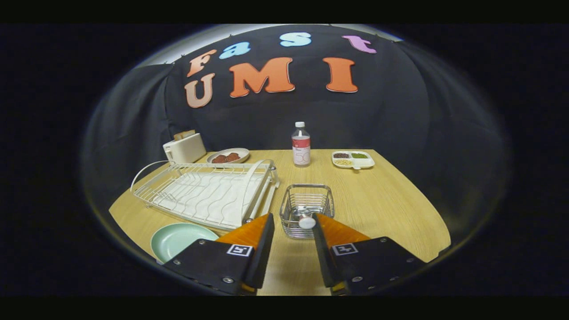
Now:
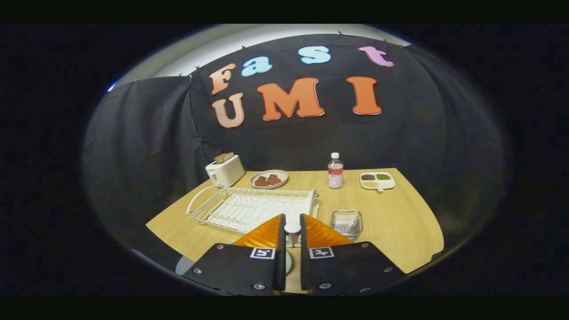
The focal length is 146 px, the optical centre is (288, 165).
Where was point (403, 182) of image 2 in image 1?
[384, 162]
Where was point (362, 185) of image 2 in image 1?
[334, 163]
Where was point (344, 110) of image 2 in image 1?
[317, 87]
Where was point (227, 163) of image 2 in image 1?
[185, 140]
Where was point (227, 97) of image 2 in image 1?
[200, 78]
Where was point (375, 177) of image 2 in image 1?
[350, 155]
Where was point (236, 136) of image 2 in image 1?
[203, 116]
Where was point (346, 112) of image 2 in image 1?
[318, 89]
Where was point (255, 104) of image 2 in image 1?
[225, 82]
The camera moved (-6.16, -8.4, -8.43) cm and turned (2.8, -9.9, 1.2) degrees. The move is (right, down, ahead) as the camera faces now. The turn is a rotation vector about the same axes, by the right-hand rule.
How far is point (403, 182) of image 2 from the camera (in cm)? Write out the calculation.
In image 1: (384, 162)
Lens distortion: too large to triangulate
Estimated depth ≈ 50.9 cm
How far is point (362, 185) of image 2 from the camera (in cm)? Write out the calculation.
In image 1: (334, 163)
Lens distortion: too large to triangulate
Estimated depth ≈ 55.0 cm
